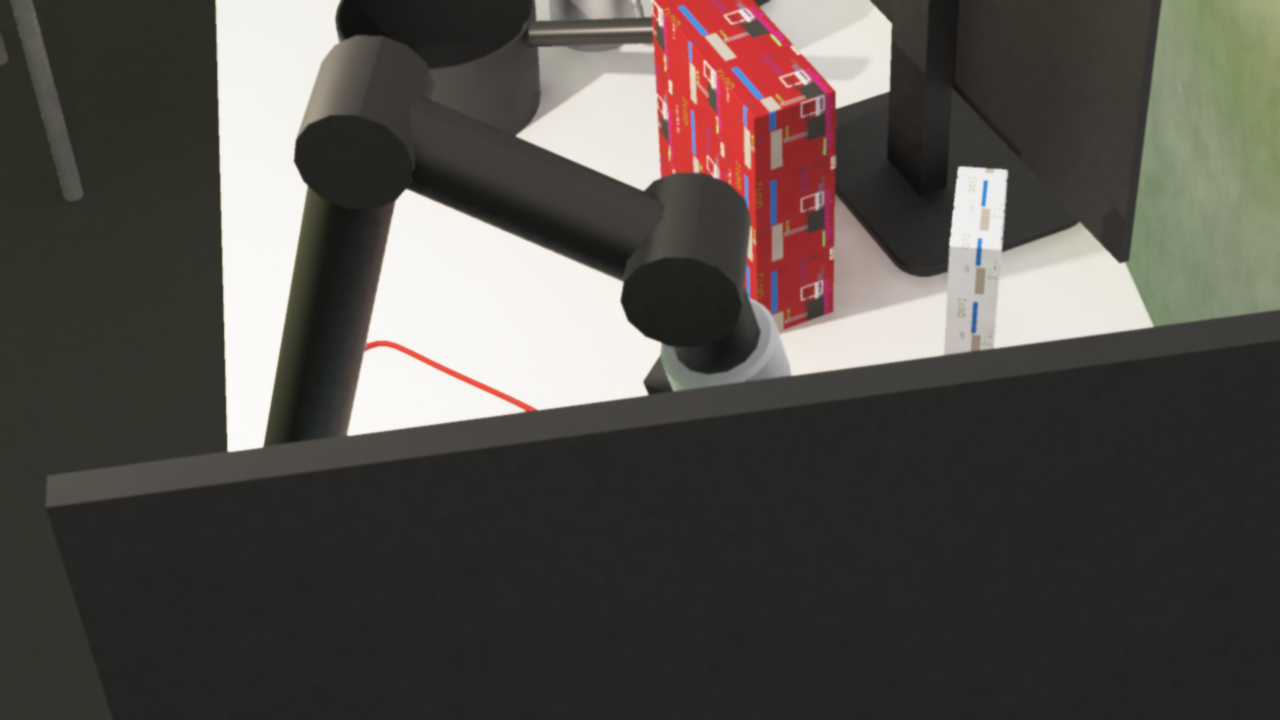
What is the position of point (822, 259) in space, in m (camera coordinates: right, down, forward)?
(0.139, -0.076, 1.814)

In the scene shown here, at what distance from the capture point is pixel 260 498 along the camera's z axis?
1.076 meters

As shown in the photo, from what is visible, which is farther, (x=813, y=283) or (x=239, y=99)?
(x=239, y=99)

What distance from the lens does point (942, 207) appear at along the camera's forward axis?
192.8cm

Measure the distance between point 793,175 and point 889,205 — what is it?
0.209m

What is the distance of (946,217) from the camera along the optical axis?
191.8 cm

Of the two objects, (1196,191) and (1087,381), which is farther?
(1196,191)

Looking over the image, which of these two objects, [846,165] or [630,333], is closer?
[630,333]

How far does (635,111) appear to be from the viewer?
205.5 cm

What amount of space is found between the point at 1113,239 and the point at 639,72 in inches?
21.13

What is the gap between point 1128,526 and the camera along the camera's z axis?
1.177 metres

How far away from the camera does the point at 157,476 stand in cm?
107.2

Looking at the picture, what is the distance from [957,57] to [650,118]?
308mm

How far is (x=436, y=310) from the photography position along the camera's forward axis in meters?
1.880

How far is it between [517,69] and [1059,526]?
0.941 m

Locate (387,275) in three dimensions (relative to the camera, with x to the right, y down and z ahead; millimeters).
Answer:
(-203, -68, 1914)

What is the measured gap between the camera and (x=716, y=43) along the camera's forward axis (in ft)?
5.766

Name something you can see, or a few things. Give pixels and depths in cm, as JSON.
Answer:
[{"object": "box", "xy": [753, 141], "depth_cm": 170.7}]
